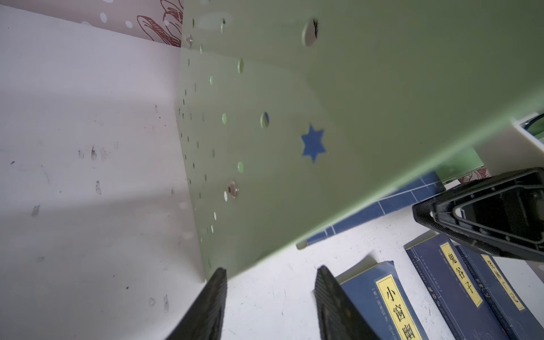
[request] Suppose two grippers wait at opposite side edges of the image. Which one, right or left, has the shorter reach to the navy book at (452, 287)?
[reply] Right
[request] With x increasing rightward, is the step dx from the navy book to the image centre positive?
[reply] No
